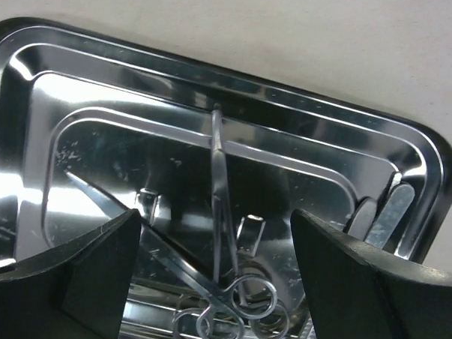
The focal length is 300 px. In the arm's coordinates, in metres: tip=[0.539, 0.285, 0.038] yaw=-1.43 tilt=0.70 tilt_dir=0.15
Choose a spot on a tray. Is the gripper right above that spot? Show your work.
Tray: at (103, 108)
Spot straight below the gripper: (215, 209)
Offset right in the picture ≈ -0.057 m
Offset up in the picture ≈ 0.054 m
Picture right, in the arm's axes = (cos(yaw), sin(yaw)) = (cos(-1.43), sin(-1.43)) = (0.140, -0.990)
Picture up, in the arm's axes = (-sin(yaw), cos(yaw)) = (0.990, 0.140)
Move = offset right × picture right + offset up × picture up = -0.057 × (0.140, -0.990) + 0.054 × (0.990, 0.140) = (0.045, 0.064) m
Target = tip + move = (0.539, 0.285) + (0.045, 0.064) = (0.584, 0.349) m
Distance to move = √(0.045² + 0.064²) = 0.078 m
Lined up (within 0.02 m)? 0.078 ≥ 0.02, so no
